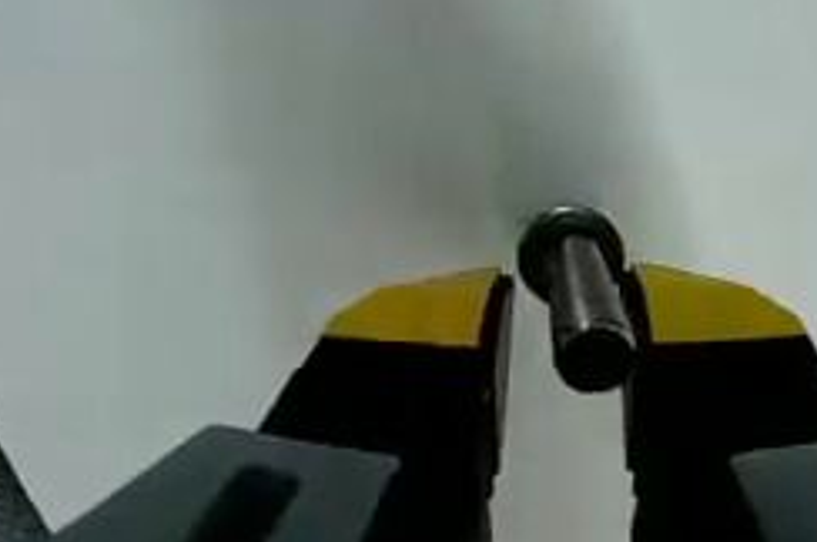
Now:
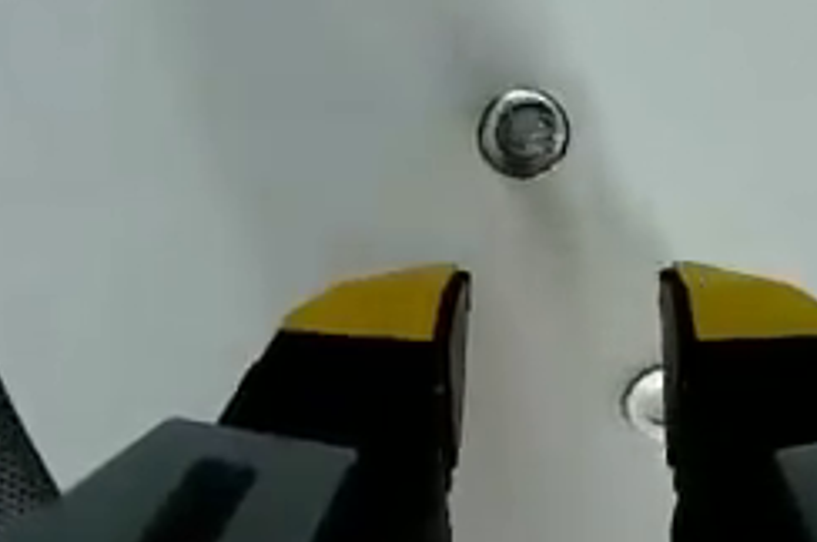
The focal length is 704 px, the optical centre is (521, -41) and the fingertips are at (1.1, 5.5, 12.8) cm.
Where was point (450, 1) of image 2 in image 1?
[498, 34]
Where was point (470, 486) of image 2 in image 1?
[509, 495]
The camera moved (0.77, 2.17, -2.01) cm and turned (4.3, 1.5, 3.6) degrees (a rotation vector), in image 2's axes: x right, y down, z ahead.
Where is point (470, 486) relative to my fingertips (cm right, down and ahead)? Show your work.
Match in image 1: (509, 495)
Lens distortion: too large to triangulate
Depth: about 13.5 cm
Right of the camera: about -1.2 cm
Down from the camera: about 12.8 cm
From the fingertips = (right, down, depth) - fingertips = (-1.2, 12.8, 13.5) - (1.1, 5.5, 12.8) = (-2.3, 7.3, 0.7) cm
Between the fingers? no
